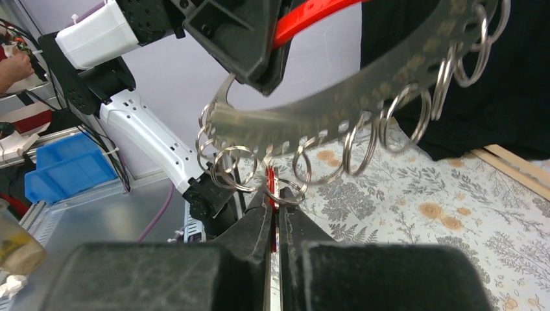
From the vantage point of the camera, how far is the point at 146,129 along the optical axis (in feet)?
1.526

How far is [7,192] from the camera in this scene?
3.717 ft

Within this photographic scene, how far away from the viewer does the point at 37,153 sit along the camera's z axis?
2.772 feet

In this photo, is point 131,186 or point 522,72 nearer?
point 522,72

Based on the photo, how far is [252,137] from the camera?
0.125 metres

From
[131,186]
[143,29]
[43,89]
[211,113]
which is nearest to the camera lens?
[211,113]

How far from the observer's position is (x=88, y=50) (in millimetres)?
379

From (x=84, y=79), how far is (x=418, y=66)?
0.490 m

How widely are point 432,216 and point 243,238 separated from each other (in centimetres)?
52.9

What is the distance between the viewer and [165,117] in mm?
740

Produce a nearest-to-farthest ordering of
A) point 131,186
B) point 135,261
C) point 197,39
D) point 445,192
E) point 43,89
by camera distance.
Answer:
1. point 135,261
2. point 197,39
3. point 445,192
4. point 43,89
5. point 131,186

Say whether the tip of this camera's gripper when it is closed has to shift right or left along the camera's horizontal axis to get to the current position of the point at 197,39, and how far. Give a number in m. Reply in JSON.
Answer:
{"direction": "left", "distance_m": 0.049}

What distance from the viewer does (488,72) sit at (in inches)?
21.98

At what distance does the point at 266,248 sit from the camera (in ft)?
0.244

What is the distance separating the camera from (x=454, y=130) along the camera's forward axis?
615mm

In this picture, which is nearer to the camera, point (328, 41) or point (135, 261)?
point (135, 261)

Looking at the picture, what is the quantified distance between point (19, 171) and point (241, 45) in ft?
4.509

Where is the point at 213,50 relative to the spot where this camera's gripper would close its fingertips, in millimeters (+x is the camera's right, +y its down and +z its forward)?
(-37, -81, 14)

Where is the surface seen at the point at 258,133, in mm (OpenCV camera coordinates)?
(-8, -11, 124)

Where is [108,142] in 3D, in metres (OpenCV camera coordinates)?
(-0.436, -0.043, 0.719)

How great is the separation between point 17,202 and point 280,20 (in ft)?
5.019

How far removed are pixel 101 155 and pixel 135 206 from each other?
196mm

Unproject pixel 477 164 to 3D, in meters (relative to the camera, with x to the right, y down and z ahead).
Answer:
(0.427, 0.012, 0.594)

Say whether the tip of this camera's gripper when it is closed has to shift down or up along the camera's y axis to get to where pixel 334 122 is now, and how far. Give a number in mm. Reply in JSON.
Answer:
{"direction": "up", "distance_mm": 31}

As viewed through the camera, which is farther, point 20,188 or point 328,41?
point 20,188

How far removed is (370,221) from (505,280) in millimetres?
208

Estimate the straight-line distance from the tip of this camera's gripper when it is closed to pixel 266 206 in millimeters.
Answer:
37
